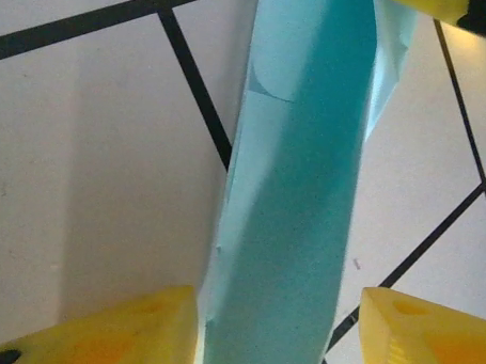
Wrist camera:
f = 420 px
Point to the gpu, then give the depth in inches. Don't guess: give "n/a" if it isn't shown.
n/a
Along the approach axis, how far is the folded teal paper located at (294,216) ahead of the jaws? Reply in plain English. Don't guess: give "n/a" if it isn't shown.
The forward offset of the folded teal paper located at (294,216) from the gripper's fingertips along the approach axis is 0.8 inches.
